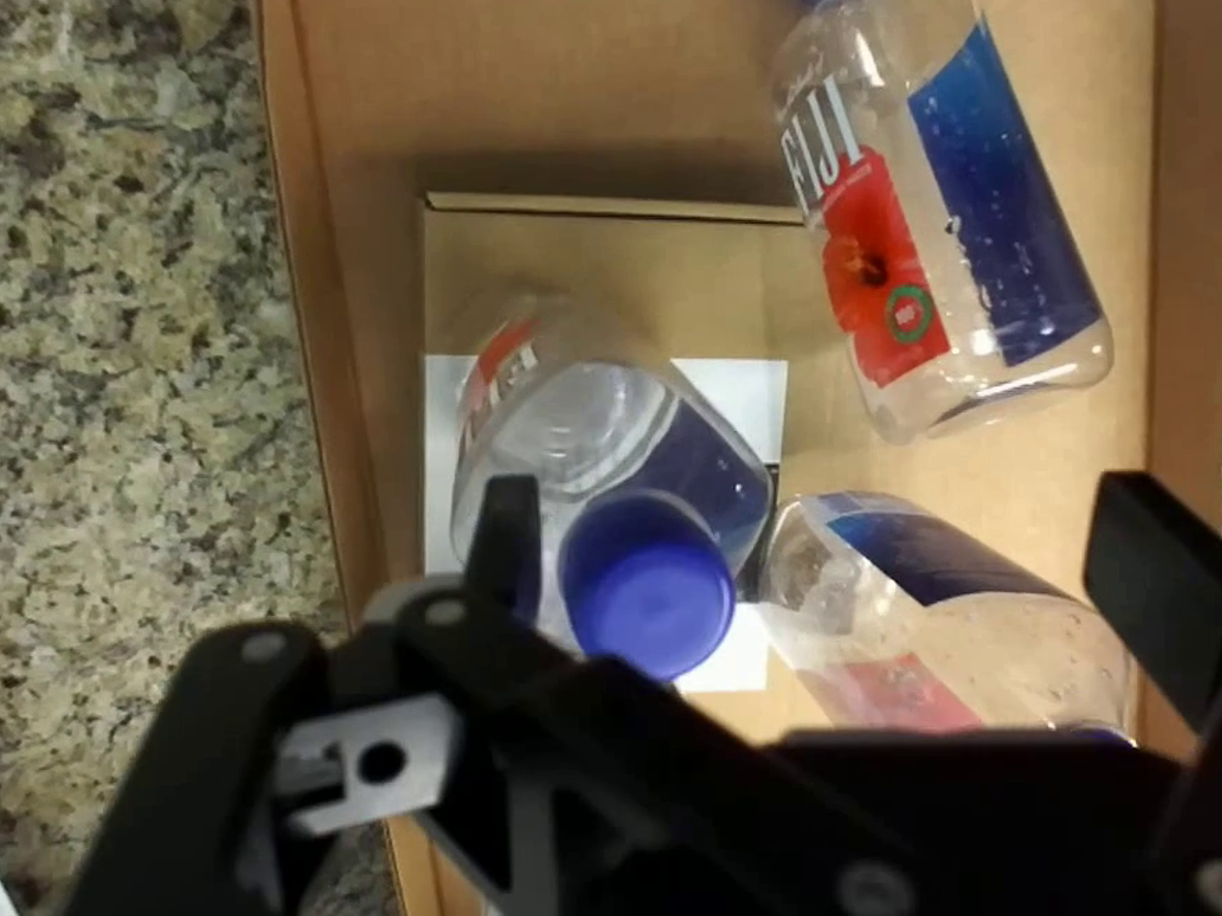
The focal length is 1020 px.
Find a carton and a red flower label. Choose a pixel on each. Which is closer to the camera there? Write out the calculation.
Carton: at (517, 63), depth ≈ 35.0 cm
Red flower label: at (876, 278), depth ≈ 29.4 cm
Compare the depths: 29.4 < 35.0
Answer: red flower label
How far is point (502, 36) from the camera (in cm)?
34.7
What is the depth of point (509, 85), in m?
0.351
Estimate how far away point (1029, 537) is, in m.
0.420
